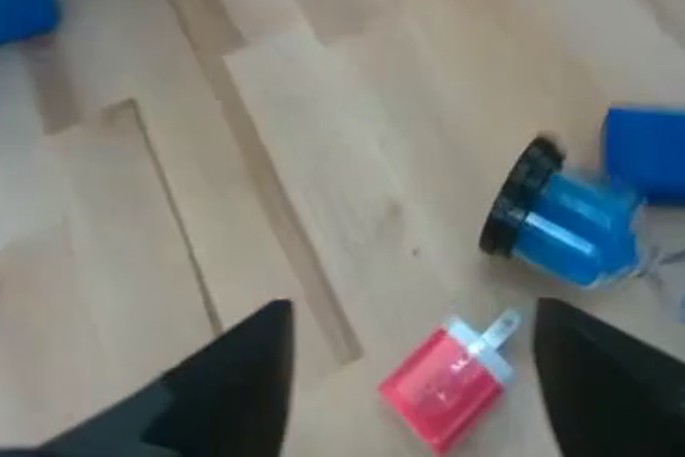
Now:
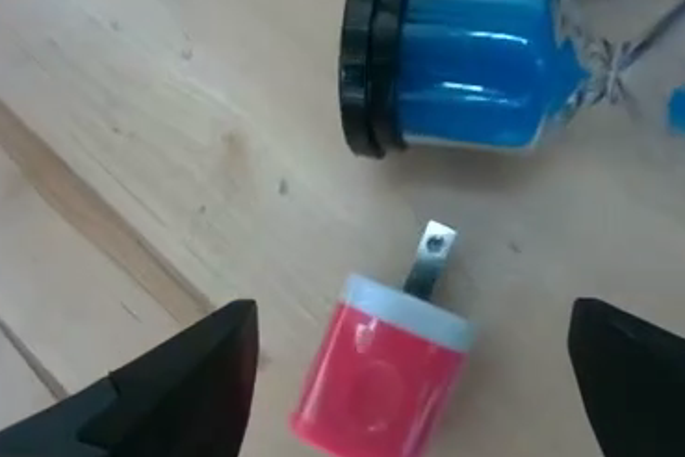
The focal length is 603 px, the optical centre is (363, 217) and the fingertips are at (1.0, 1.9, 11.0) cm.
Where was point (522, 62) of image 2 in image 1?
[603, 236]
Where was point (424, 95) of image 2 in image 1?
[537, 232]
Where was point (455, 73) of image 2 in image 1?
[560, 228]
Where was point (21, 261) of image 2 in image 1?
[224, 225]
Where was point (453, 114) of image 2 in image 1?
[550, 250]
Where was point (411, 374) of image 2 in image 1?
[469, 386]
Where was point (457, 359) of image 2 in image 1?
[500, 388]
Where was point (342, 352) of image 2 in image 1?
[432, 357]
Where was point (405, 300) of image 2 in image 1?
[483, 340]
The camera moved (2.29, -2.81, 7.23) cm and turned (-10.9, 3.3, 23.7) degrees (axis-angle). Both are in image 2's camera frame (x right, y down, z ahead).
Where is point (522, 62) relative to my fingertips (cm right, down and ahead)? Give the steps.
Same point in image 1: (603, 236)
Lens distortion: small
With the camera's turn undone = (603, 236) rotated by (10.9, -3.3, -23.7) degrees = (534, 32)
Shift in y = 32 − 62 = -30 px
Pixels from centre = 32 − 217 = -185 px
Depth = (focal length × move down − pixels from centre × move ahead) ÷ shift = (603 × (-2.81) − (-185) × 7.23) ÷ (-30) = (-1694.43 − (-1337.55)) ÷ (-30) = -356.88 ÷ (-30) = 11.9 cm
Right of the camera = (x − centre x) × depth ÷ focal length = (522 − 363) × 11.9 ÷ 603 = 3.1 cm
Down from the camera = (y − centre y) × depth ÷ focal length = (62 − 217) × 11.9 ÷ 603 = -3.1 cm
From the fingertips = (right, down, depth) − fingertips = (3.1, -3.1, 11.9) − (1.0, 1.9, 11.0) = (2.1, -5.0, 0.9) cm
Between the fingers? no
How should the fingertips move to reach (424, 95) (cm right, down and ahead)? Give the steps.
Same point in image 1: (537, 232)
Lens distortion: small
With the camera's turn undone = (537, 232) rotated by (10.9, -3.3, -23.7) degrees = (472, 55)
Shift in x = 472 − 424 = 48 px
Pixels from centre = 472 − 363 = 109 px
Depth = (focal length × move right − pixels from centre × move ahead) ÷ shift = (603 × 2.29 − 109 × 7.23) ÷ 48 = (1380.87 − 788.07) ÷ 48 = 592.8 ÷ 48 = 12.3 cm
Right of the camera = (x − centre x) × depth ÷ focal length = (424 − 363) × 12.3 ÷ 603 = 1.2 cm
Down from the camera = (y − centre y) × depth ÷ focal length = (95 − 217) × 12.3 ÷ 603 = -2.5 cm
From the fingertips = (right, down, depth) − fingertips = (1.2, -2.5, 12.3) − (1.0, 1.9, 11.0) = (0.2, -4.4, 1.3) cm
Between the fingers? no
